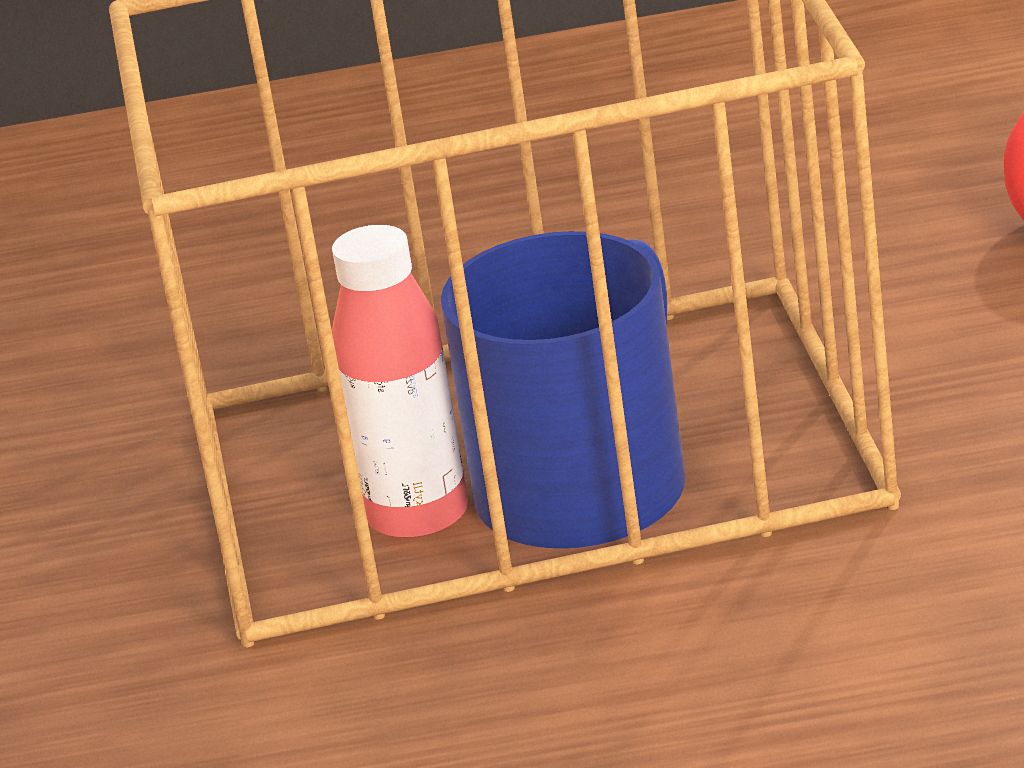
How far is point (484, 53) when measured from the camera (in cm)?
170.9

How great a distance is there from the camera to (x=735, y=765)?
3.856 ft

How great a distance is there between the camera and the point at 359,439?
1313mm

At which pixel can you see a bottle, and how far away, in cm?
(395,387), 129.2 cm

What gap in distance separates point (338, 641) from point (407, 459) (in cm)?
8.4

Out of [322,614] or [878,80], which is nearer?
[322,614]

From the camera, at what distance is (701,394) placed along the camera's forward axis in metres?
1.393

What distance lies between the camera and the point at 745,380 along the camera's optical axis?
49.52 inches

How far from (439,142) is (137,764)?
0.859 ft

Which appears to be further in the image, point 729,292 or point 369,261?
point 729,292

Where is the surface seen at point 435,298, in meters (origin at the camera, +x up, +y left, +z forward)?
(0.039, 0.035, 1.494)

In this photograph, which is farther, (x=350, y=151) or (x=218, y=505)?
(x=350, y=151)

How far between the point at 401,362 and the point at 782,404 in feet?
0.604

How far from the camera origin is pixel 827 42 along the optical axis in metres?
1.241

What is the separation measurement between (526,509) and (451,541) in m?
0.039

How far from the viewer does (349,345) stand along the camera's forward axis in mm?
1288

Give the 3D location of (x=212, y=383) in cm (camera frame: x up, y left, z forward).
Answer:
(0.0, 13.5, 145.6)

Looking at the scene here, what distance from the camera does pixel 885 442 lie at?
1284mm
